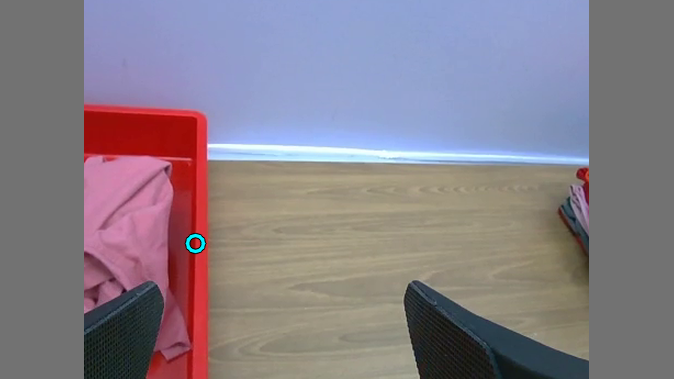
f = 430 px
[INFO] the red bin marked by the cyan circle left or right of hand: left
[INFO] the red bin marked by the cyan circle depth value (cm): 46.3
